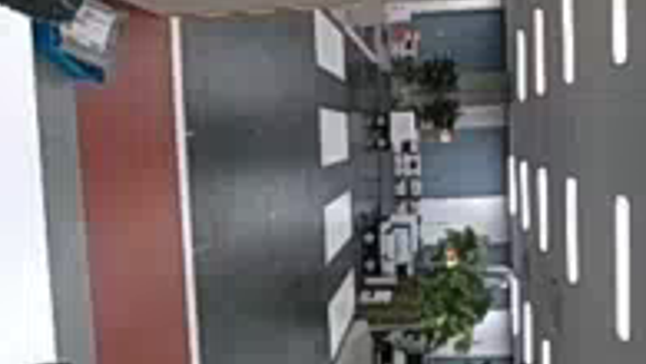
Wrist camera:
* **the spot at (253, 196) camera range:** 435.5 centimeters
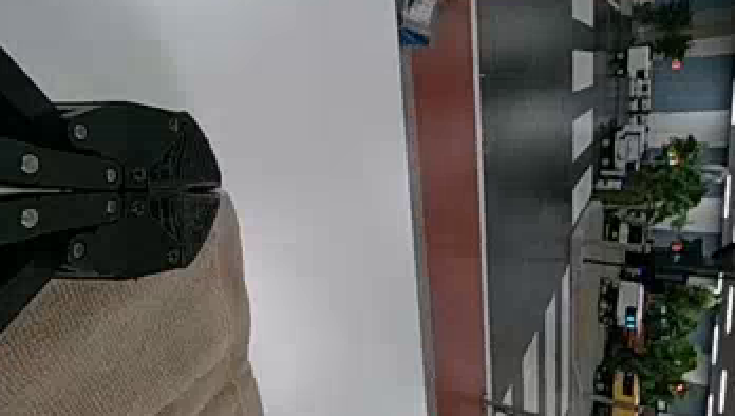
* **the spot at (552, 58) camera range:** 486.9 centimeters
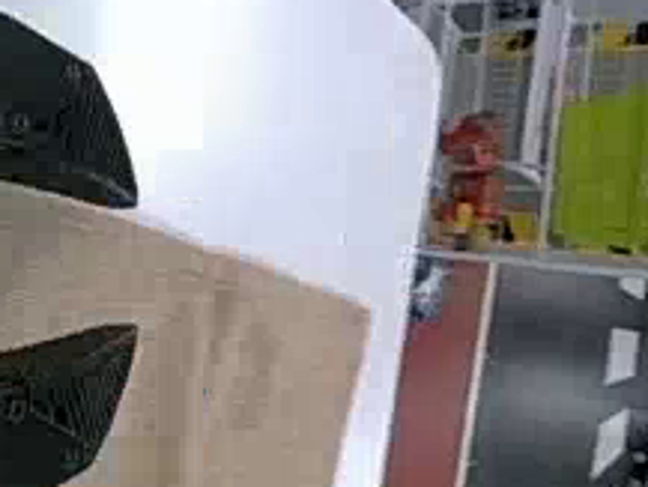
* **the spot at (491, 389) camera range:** 330.5 centimeters
